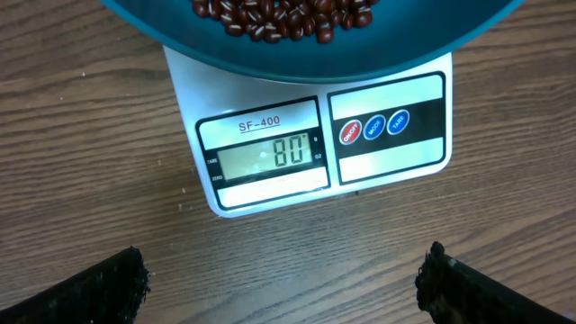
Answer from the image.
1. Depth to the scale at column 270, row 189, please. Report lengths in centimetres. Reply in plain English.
Looking through the camera, the scale at column 270, row 189 is about 17.7 cm away.
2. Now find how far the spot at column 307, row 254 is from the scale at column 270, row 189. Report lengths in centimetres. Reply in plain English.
A straight line from the scale at column 270, row 189 to the spot at column 307, row 254 would be 6.0 cm long.
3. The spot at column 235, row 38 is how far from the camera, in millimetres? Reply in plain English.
Relative to the camera, the spot at column 235, row 38 sits at a depth of 125 mm.
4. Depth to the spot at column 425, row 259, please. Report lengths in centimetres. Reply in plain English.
Relative to the camera, the spot at column 425, row 259 sits at a depth of 21.2 cm.
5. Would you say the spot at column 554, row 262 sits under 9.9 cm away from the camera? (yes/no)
no
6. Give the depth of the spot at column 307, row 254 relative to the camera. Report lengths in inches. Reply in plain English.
From where the picture was taken, the spot at column 307, row 254 is about 8.0 in away.
